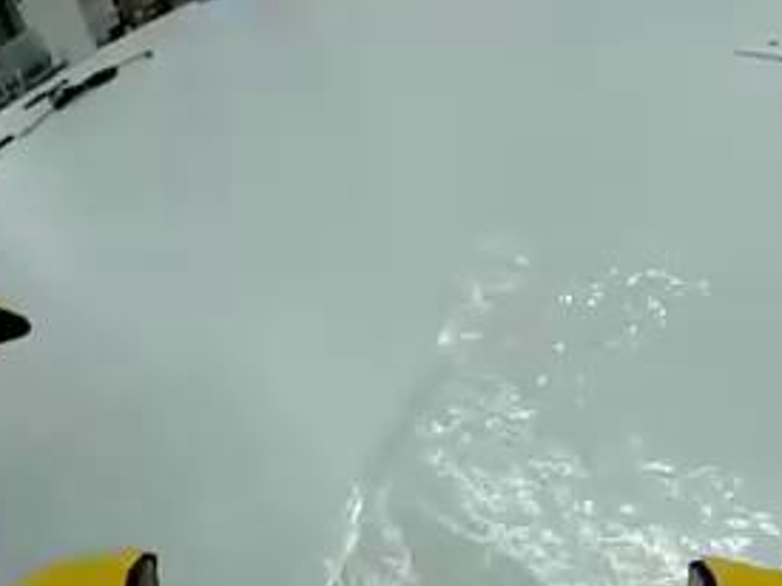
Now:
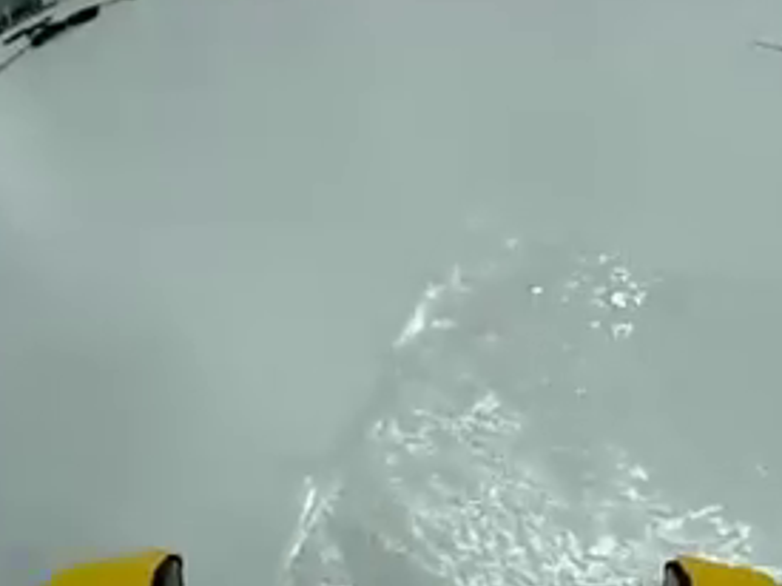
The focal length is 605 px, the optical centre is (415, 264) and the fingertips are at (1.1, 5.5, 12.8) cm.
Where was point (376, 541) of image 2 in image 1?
[425, 520]
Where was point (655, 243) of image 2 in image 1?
[658, 248]
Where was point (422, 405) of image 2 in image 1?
[455, 406]
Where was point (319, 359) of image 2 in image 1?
[360, 375]
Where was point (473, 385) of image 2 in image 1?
[500, 386]
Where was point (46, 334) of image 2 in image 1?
[104, 374]
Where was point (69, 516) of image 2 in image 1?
[129, 531]
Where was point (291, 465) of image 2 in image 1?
[333, 471]
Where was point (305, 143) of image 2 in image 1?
[327, 184]
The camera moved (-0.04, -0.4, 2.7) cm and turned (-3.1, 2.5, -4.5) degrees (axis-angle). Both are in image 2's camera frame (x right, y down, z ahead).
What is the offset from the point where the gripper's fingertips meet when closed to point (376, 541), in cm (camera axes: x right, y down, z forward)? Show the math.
Same point in image 1: (425, 520)
Lens distortion: large, but it has little effect on this depth
With the camera's turn undone = (425, 520) rotated by (3.1, -2.5, 4.5) degrees = (380, 481)
Disparity in y = 481 − 541 = -60 px
Pixels from centre = 481 − 264 = 217 px
Depth = (focal length × move down − pixels from centre × move ahead) / disparity = (605 × (-0.4) − 217 × 2.7) / (-60) = (-242 − 585.9) / (-60) = -827.9 / (-60) = 13.8 cm
Right of the camera ≈ -1.0 cm
Down from the camera ≈ 6.8 cm
Offset = (right, down, depth) − fingertips = (-1.0, 6.8, 13.8) − (1.1, 5.5, 12.8) = (-2.1, 1.3, 1.0) cm
Would closing now pinch that exact spot? maybe
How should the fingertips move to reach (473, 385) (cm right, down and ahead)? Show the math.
Same point in image 1: (500, 386)
Lens distortion: small
With the camera's turn undone = (500, 386) rotated by (3.1, -2.5, 4.5) degrees = (464, 357)
Disparity in y = 357 − 385 = -28 px
Pixels from centre = 357 − 264 = 93 px
Depth = (focal length × move down − pixels from centre × move ahead) / disparity = (605 × (-0.4) − 93 × 2.7) / (-28) = (-242 − 251.1) / (-28) = -493.1 / (-28) = 17.6 cm
Right of the camera = (x − centre x) × depth / focal length = (473 − 415) × 17.6 / 605 = 1.7 cm
Down from the camera = (y − centre y) × depth / focal length = (385 − 264) × 17.6 / 605 = 3.5 cm
Offset = (right, down, depth) − fingertips = (1.7, 3.5, 17.6) − (1.1, 5.5, 12.8) = (0.6, -2.0, 4.8) cm
Would closing now pinch that exact spot? no
